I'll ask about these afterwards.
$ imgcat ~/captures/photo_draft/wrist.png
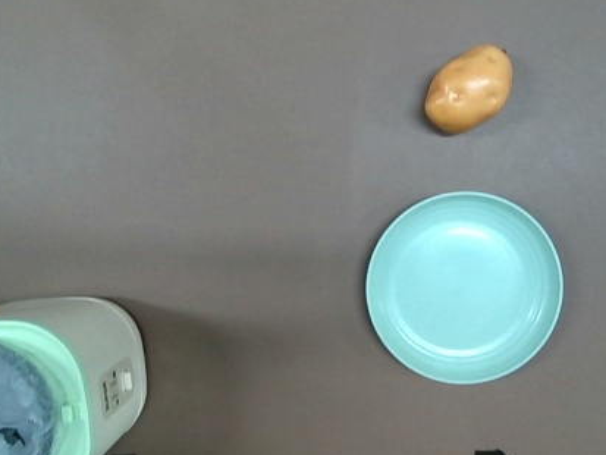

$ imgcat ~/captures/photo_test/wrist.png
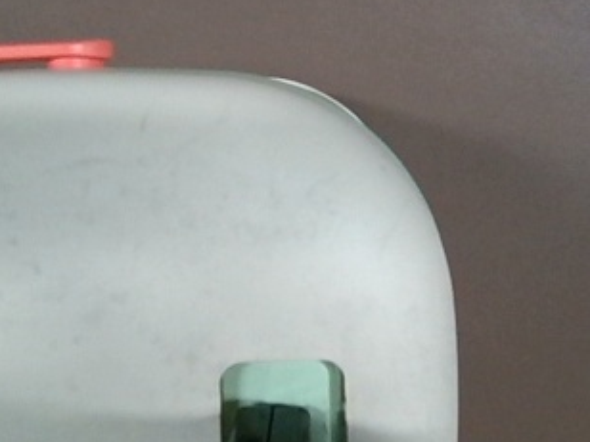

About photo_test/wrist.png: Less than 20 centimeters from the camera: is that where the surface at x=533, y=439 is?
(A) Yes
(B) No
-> (B)
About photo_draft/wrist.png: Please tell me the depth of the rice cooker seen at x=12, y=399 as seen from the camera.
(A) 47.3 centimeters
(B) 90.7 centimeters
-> (A)
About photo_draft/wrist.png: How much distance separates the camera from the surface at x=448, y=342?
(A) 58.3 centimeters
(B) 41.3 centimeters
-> (A)
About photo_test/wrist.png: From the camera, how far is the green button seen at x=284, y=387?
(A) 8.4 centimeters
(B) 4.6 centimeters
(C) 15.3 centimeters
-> (C)
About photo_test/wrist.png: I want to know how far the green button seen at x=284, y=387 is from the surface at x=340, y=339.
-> 1.5 centimeters
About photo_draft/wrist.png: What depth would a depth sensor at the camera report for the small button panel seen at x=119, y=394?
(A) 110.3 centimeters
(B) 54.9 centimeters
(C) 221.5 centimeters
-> (B)
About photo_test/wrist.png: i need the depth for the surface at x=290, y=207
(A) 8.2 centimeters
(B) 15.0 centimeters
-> (B)
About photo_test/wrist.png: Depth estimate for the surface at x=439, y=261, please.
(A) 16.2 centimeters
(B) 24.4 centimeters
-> (A)
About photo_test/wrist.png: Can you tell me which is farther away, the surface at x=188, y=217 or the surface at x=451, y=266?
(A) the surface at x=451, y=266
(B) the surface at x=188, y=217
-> (A)
